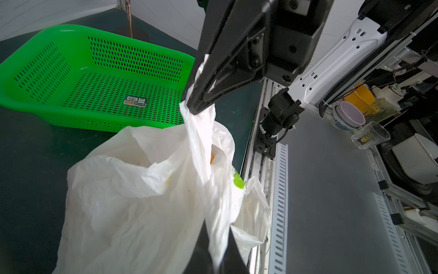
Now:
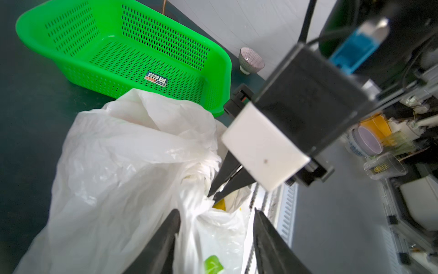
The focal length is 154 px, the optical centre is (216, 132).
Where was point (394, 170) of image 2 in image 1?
[379, 137]
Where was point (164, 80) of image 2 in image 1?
[143, 100]
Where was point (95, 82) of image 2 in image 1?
[75, 121]
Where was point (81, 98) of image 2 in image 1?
[64, 138]
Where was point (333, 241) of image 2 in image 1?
[328, 218]
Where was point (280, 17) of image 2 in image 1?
hidden
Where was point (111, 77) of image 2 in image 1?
[87, 116]
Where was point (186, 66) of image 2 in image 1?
[163, 80]
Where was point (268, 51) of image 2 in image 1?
hidden
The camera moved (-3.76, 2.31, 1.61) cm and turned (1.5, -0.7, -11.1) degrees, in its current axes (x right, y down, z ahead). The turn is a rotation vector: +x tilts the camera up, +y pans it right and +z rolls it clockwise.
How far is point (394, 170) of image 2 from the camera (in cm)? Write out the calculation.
Match in image 1: (379, 137)
Lens distortion: small
Without the rotation = (379, 137) rotated by (-1.5, 0.7, 11.1) degrees = (379, 173)
Disparity in x = 379 - 394 = -15 px
Pixels from centre = 379 - 216 = 163 px
Depth = (focal length * move right - pixels from centre * move ahead) / disparity = (154 * (-3.76) - 163 * 1.61) / (-15) = (-579.04 - 262.43) / (-15) = -841.47 / (-15) = 56.1 cm
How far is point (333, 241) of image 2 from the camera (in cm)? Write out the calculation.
Match in image 1: (328, 218)
Lens distortion: small, but non-square pixels can throw off triangulation
Estimated depth ≈ 38.5 cm
